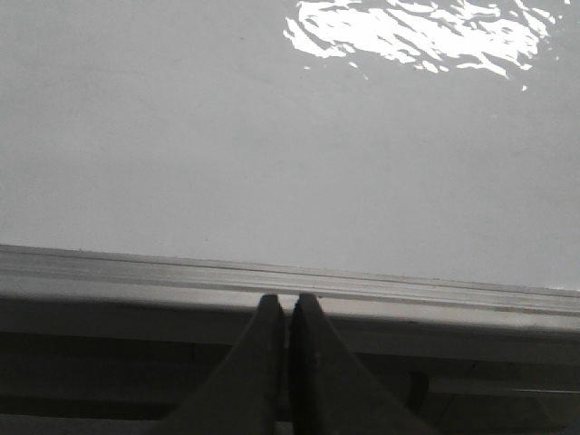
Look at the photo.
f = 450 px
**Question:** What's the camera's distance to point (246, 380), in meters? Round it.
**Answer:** 0.07

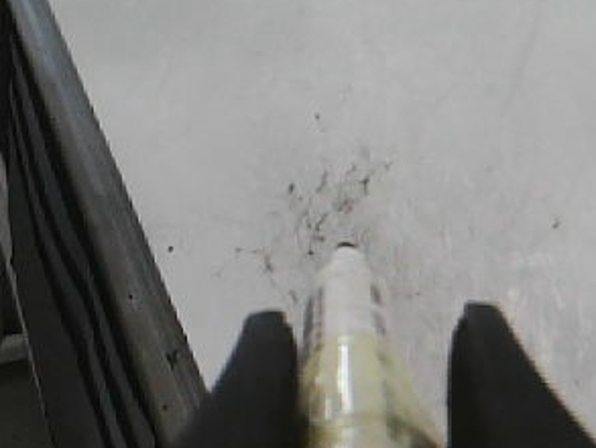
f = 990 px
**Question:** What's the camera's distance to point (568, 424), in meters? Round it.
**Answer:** 0.09

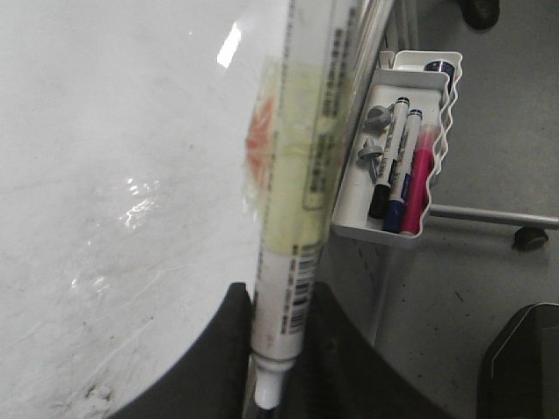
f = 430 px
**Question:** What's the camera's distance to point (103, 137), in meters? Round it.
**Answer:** 0.21

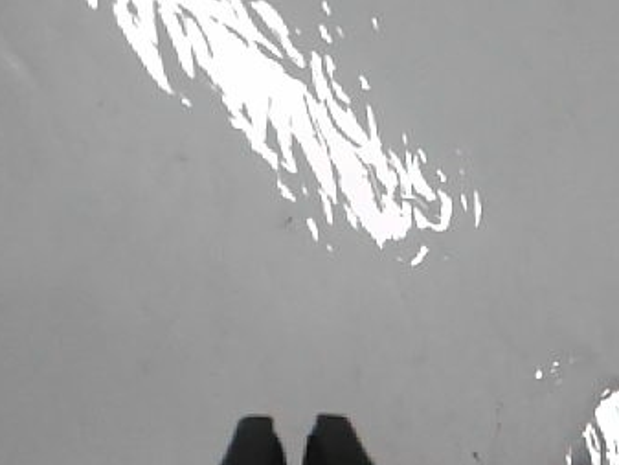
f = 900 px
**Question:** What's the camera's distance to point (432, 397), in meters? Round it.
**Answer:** 0.24

